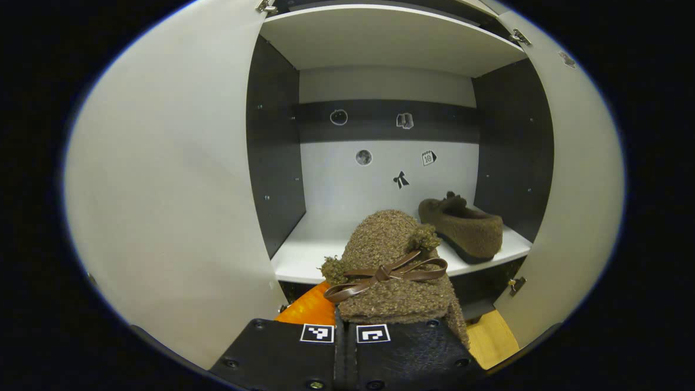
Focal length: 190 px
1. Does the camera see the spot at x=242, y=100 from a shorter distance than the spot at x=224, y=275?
No
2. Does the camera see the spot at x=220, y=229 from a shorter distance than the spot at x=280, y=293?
Yes
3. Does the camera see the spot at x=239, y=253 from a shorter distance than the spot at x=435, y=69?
Yes
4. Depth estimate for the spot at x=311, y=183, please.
~47.9 centimetres
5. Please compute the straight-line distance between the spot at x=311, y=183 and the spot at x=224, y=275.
~36.7 centimetres
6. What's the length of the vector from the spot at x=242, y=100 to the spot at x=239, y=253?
~18.4 centimetres
